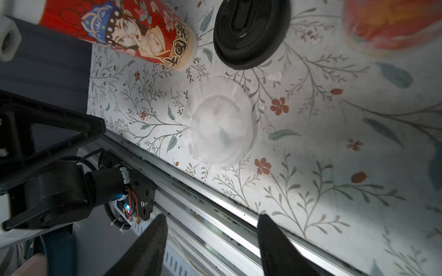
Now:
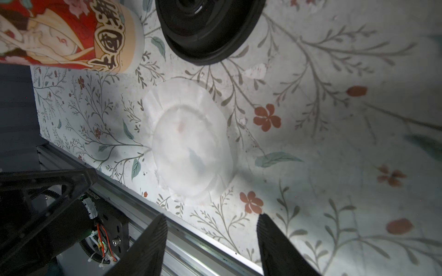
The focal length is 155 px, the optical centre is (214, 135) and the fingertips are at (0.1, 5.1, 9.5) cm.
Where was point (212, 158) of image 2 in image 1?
[237, 134]
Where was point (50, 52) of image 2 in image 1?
[148, 49]
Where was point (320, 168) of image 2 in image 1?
[312, 140]
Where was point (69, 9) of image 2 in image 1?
[165, 26]
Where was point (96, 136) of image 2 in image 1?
[141, 117]
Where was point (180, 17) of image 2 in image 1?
[230, 38]
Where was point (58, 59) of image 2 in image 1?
[150, 54]
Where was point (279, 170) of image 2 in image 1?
[284, 142]
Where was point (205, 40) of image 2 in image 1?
[244, 53]
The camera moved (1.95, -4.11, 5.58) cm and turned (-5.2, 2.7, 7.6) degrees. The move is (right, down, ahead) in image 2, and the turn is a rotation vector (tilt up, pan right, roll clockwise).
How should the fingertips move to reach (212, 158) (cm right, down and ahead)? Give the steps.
Match in image 1: (237, 134)
Lens distortion: small
With the camera's turn undone = (237, 134) rotated by (5.2, -2.7, -7.6) degrees = (228, 117)
Disparity in y = 117 − 158 = -41 px
Pixels from centre = 117 − 135 = -18 px
Depth = (focal length × move down − pixels from centre × move ahead) / disparity = (155 × (-4.11) − (-18) × 5.58) / (-41) = (-637.05 − (-100.44)) / (-41) = -536.61 / (-41) = 13.1 cm
Right of the camera = (x − centre x) × depth / focal length = (212 − 214) × 13.1 / 155 = -0.2 cm
Down from the camera = (y − centre y) × depth / focal length = (158 − 135) × 13.1 / 155 = 1.9 cm
From the fingertips = (right, down, depth) − fingertips = (-0.2, 1.9, 13.1) − (0.1, 5.1, 9.5) = (-0.3, -3.2, 3.6) cm
Would the fingertips close on that exact spot? no
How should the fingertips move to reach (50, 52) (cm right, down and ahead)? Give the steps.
Match in image 1: (148, 49)
Lens distortion: small
With the camera's turn undone = (148, 49) rotated by (5.2, -2.7, -7.6) degrees = (122, 38)
Disparity in x = 122 − 50 = 72 px
Pixels from centre = 122 − 214 = -92 px
Depth = (focal length × move right − pixels from centre × move ahead) / disparity = (155 × 1.95 − (-92) × 5.58) / 72 = (302.25 − (-513.36)) / 72 = 815.61 / 72 = 11.3 cm
Right of the camera ≈ -12.0 cm
Down from the camera ≈ -5.7 cm
From the fingertips = (right, down, depth) − fingertips = (-12.0, -5.7, 11.3) − (0.1, 5.1, 9.5) = (-12.1, -10.8, 1.8) cm
Would the fingertips close on that exact spot? no
